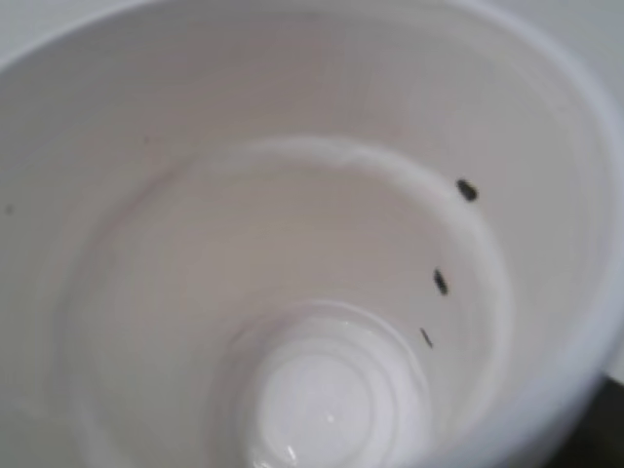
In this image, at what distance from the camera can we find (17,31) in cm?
21.8

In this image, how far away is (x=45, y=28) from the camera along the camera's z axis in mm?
216

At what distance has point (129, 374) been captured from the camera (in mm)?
82

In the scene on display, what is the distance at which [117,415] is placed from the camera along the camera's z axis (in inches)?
3.02

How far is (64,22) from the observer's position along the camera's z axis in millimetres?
216

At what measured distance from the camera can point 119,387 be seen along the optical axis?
78mm

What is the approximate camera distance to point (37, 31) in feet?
0.705

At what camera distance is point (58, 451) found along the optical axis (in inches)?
2.25
